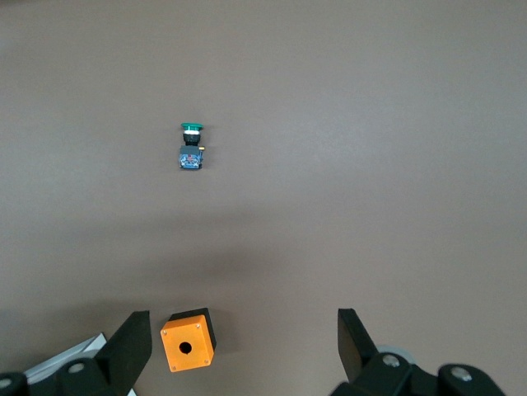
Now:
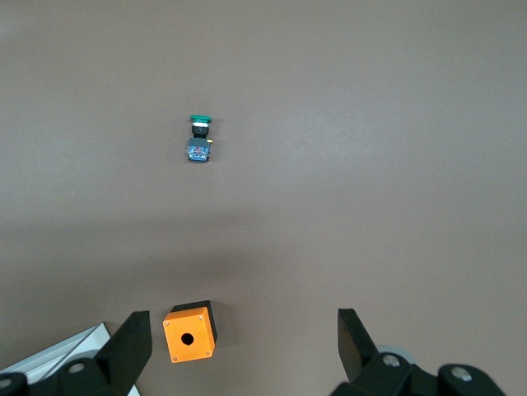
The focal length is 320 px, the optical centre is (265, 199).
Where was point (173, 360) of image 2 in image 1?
[172, 370]
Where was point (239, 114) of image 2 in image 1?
[230, 120]
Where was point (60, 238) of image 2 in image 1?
[57, 250]
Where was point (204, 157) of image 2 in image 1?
[196, 165]
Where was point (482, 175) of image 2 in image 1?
[478, 173]
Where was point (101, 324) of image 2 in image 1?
[100, 334]
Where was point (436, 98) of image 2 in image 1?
[430, 97]
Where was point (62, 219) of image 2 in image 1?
[57, 230]
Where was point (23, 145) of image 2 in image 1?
[16, 158]
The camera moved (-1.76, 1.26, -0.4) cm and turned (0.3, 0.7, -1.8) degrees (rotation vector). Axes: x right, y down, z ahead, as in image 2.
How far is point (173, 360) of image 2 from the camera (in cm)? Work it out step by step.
Match in image 1: (172, 370)
Lens distortion: small
Without the rotation = (172, 370) rotated by (-0.3, -0.7, 1.8) degrees = (162, 370)
Parallax in x = 162 - 173 = -11 px
Pixels from centre = 162 - 265 = -103 px
Depth = (focal length * move right - pixels from centre * move ahead) / parallax = (320 * (-1.76) - (-103) * (-0.4)) / (-11) = (-563.2 - 41.2) / (-11) = -604.4 / (-11) = 54.9 cm
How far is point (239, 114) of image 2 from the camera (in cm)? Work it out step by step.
Match in image 1: (230, 120)
Lens distortion: small
Without the rotation = (230, 120) rotated by (-0.3, -0.7, 1.8) degrees = (229, 121)
Parallax in x = 229 - 239 = -10 px
Pixels from centre = 229 - 265 = -36 px
Depth = (focal length * move right - pixels from centre * move ahead) / parallax = (320 * (-1.76) - (-36) * (-0.4)) / (-10) = (-563.2 - 14.4) / (-10) = -577.6 / (-10) = 57.8 cm
